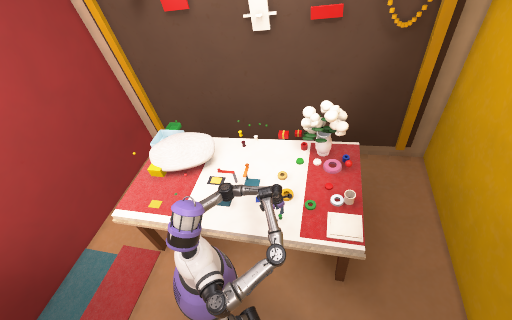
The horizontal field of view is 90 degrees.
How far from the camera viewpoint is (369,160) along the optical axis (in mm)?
2950

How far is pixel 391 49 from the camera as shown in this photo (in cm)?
208.6

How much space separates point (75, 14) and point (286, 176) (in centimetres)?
254.9

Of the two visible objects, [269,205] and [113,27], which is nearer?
[269,205]

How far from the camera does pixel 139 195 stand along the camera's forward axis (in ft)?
7.087

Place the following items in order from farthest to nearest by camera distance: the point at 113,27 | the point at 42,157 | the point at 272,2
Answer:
the point at 113,27, the point at 42,157, the point at 272,2

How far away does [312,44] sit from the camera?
7.203 ft

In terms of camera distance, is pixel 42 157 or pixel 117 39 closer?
pixel 42 157

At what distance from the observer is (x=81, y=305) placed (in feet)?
7.621

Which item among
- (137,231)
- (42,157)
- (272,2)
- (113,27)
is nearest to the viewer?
(272,2)

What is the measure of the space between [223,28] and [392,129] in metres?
1.922

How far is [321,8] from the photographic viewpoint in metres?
1.959

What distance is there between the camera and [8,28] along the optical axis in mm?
1981

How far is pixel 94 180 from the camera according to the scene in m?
2.793

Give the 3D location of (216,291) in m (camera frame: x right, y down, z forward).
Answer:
(-0.176, 0.584, 1.144)

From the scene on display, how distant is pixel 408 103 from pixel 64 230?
3.495 meters

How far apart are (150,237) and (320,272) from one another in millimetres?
1555

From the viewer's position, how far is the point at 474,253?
1.792 metres

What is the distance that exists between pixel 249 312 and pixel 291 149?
1286 mm

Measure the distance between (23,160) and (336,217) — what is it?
8.276ft

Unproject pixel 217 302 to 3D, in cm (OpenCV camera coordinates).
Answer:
(-16.6, 61.3, 110.7)

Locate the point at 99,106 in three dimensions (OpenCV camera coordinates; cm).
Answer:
(-170.3, -58.2, 280.2)

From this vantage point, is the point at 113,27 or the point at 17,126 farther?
the point at 113,27
